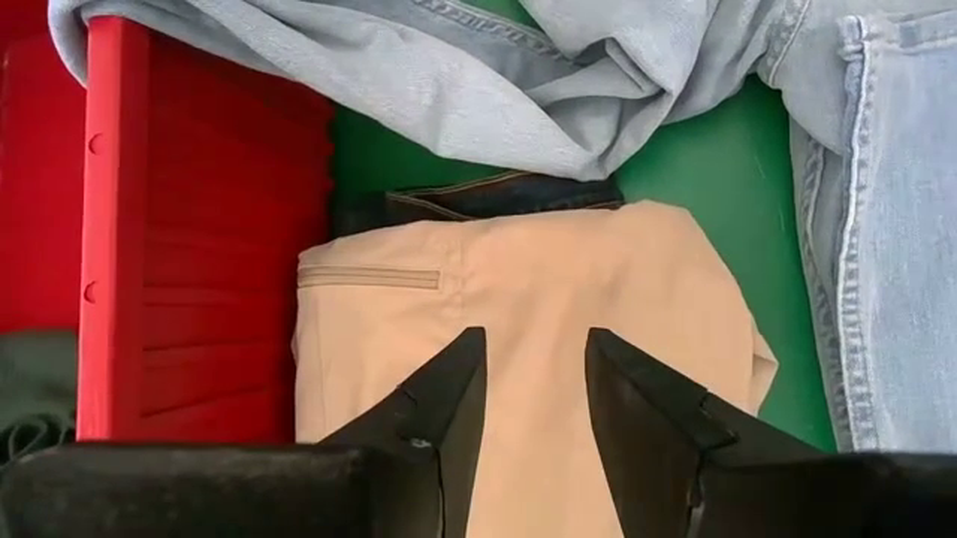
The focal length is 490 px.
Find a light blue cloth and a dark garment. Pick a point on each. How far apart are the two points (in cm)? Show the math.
Light blue cloth: pixel (510, 96), depth ~ 28.5 cm
Dark garment: pixel (513, 193), depth ~ 31.5 cm
Offset across the image ~ 5.3 cm
Depth offset = 31.5 - 28.5 = 3.0 cm
Distance = sqrt(offset across the image**2 + depth offset**2) = sqrt(5.3**2 + 3.0**2) = 6.1 cm
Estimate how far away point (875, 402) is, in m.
0.262
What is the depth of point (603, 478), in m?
0.266
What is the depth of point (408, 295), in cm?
30.1
